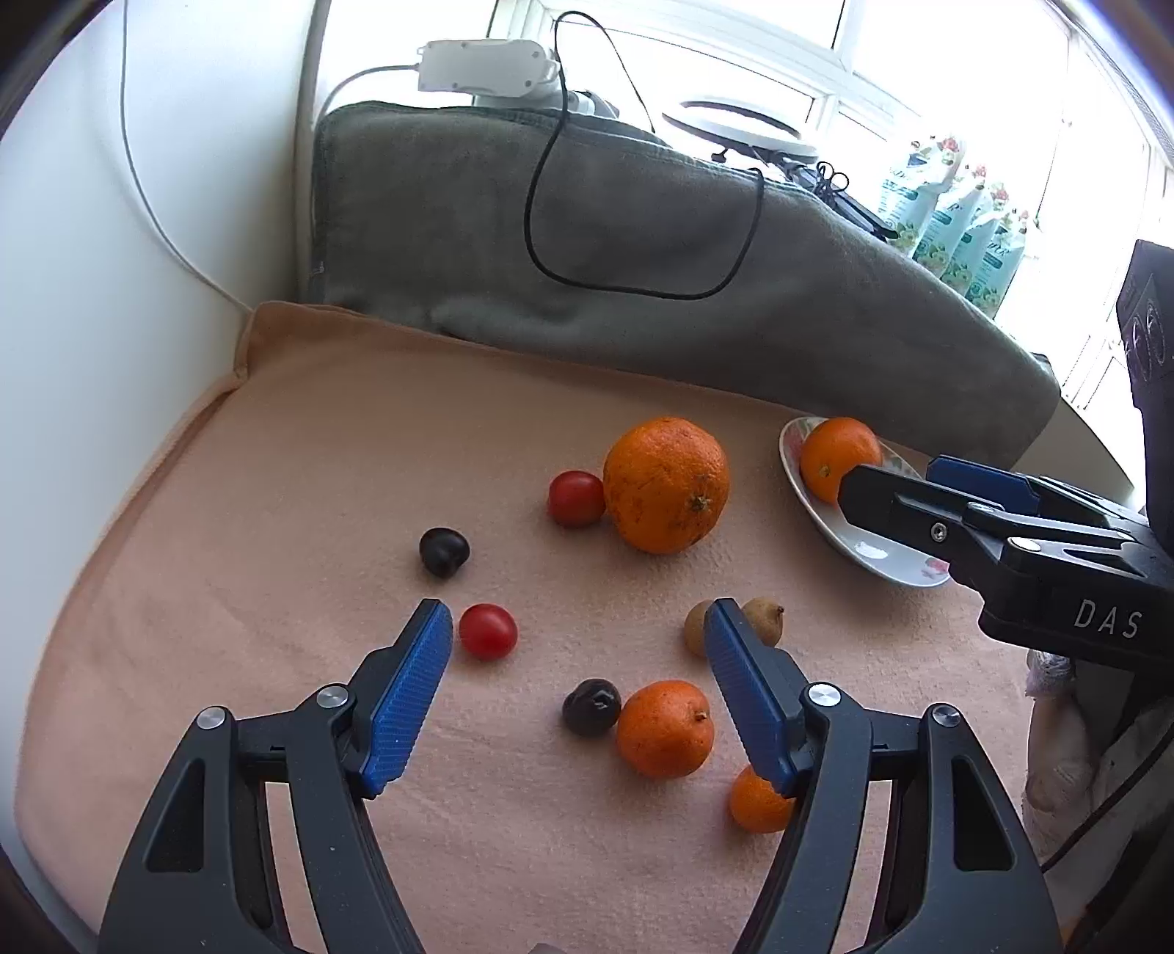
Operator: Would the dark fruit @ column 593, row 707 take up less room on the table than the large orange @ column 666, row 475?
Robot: yes
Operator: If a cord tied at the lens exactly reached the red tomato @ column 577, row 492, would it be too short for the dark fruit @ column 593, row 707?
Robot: no
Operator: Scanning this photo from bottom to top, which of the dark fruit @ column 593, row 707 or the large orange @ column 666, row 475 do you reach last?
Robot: the large orange
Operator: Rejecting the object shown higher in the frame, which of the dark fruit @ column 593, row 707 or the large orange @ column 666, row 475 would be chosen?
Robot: the dark fruit
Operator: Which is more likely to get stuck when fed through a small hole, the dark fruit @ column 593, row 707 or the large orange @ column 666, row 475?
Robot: the large orange
